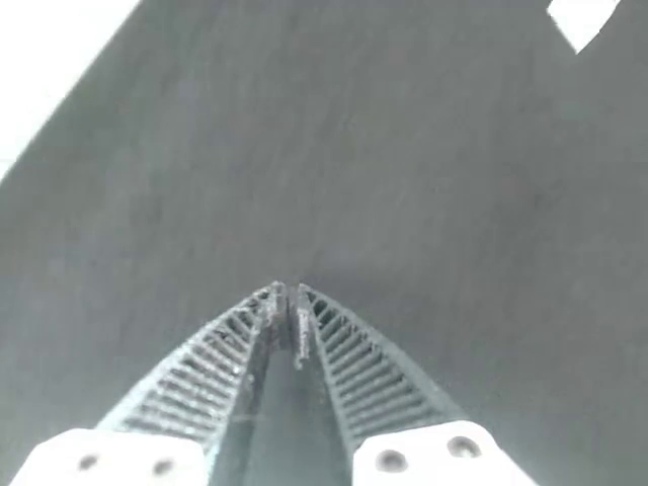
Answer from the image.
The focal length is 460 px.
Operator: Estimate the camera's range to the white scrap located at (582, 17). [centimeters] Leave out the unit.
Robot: 16.5
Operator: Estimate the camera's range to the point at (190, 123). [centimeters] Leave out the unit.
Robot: 14.0
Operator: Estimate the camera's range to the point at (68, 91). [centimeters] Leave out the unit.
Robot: 13.7
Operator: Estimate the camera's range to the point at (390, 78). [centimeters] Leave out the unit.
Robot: 15.1
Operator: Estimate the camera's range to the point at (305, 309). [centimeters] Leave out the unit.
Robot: 12.3
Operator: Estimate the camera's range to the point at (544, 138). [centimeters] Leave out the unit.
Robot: 15.7
